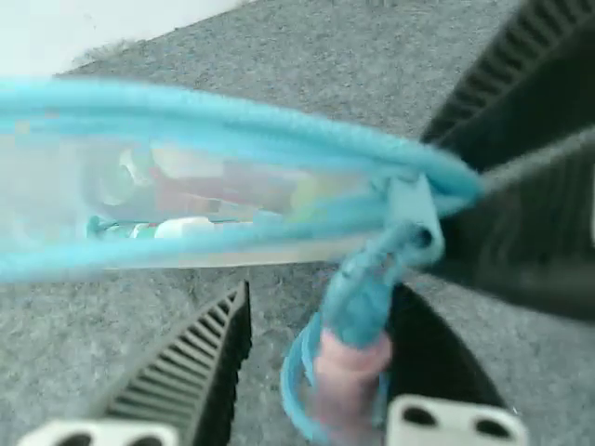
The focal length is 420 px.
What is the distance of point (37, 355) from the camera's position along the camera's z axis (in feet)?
0.74

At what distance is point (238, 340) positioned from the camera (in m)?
0.11

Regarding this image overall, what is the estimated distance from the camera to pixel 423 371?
0.09 metres

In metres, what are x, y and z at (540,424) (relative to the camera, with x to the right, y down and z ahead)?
(0.116, 0.094, 0.195)

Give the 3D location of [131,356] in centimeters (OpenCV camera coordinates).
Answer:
(-8.2, 7.0, 21.8)

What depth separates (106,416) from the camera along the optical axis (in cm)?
7.6

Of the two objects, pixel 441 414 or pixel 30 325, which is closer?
pixel 441 414

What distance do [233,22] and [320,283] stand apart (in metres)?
0.27

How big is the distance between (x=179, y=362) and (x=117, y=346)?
0.15m

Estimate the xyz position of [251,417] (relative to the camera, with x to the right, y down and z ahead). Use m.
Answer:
(-0.018, 0.092, 0.198)

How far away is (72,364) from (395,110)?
0.792 ft

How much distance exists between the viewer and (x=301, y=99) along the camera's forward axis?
31.8cm

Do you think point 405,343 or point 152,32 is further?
point 152,32

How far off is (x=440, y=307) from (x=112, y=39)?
0.35 metres

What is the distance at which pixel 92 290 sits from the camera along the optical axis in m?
0.24

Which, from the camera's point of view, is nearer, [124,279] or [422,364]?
[422,364]

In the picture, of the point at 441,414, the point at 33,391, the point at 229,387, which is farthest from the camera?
the point at 33,391

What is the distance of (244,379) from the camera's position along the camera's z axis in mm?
205

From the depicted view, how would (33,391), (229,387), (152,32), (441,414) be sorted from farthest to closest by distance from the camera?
1. (152,32)
2. (33,391)
3. (229,387)
4. (441,414)

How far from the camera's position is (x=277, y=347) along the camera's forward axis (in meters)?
0.21

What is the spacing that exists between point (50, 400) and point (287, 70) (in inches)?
10.77

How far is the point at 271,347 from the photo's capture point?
0.21 metres
